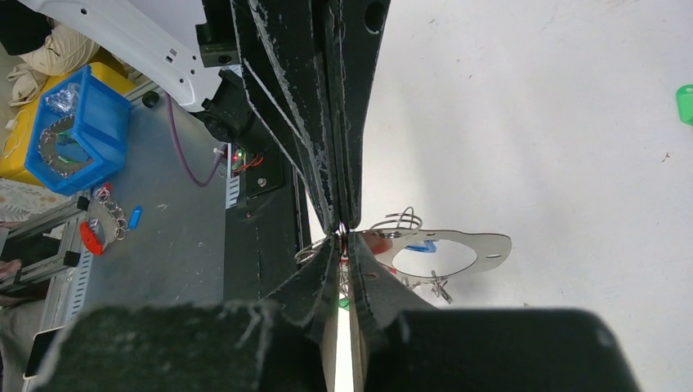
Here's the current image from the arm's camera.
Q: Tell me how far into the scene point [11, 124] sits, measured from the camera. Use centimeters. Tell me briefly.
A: The camera is separated from point [11, 124] by 216.5 centimeters.
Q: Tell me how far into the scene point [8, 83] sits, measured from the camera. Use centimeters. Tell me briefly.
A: The camera is separated from point [8, 83] by 224.7 centimeters.
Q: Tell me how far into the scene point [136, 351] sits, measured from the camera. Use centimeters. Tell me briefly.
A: The camera is separated from point [136, 351] by 3.1 centimeters.
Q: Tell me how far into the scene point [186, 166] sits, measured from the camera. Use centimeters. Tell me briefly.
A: The camera is separated from point [186, 166] by 65.3 centimeters.
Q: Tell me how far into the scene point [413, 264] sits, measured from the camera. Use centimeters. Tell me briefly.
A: The camera is separated from point [413, 264] by 42.1 centimeters.
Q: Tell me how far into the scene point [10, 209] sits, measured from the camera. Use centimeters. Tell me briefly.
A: The camera is separated from point [10, 209] by 198.5 centimeters.
